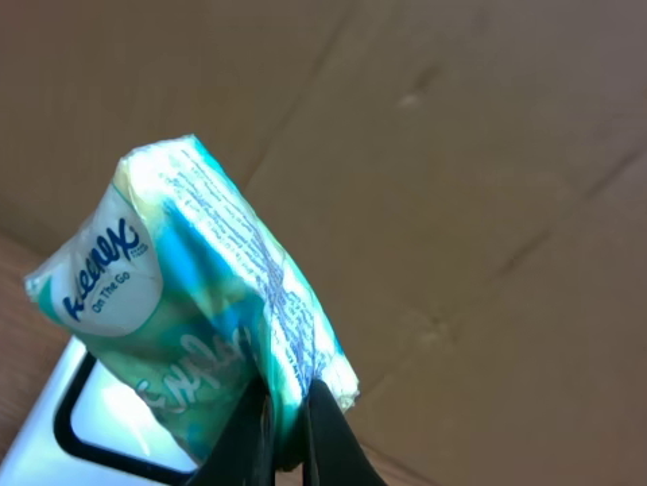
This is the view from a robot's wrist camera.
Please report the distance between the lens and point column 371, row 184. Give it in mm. 227 millimetres
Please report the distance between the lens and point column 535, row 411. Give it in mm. 286 millimetres
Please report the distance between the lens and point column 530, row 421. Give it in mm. 292 millimetres
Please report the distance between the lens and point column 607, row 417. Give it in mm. 279 millimetres
